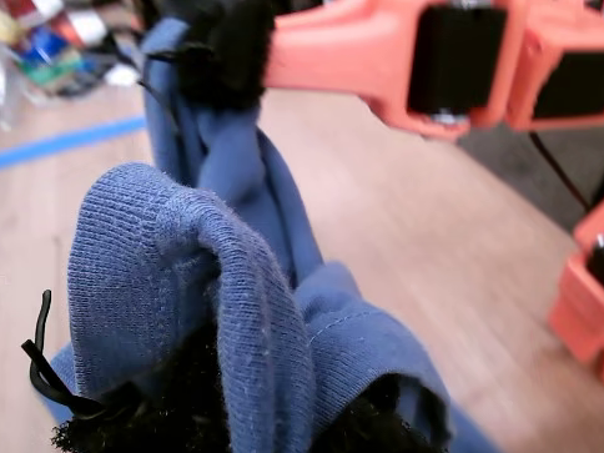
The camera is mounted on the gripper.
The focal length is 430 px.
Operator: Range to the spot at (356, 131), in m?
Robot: 0.674 m
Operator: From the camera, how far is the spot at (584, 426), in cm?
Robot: 35.0 cm
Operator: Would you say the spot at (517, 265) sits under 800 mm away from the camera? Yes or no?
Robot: Yes
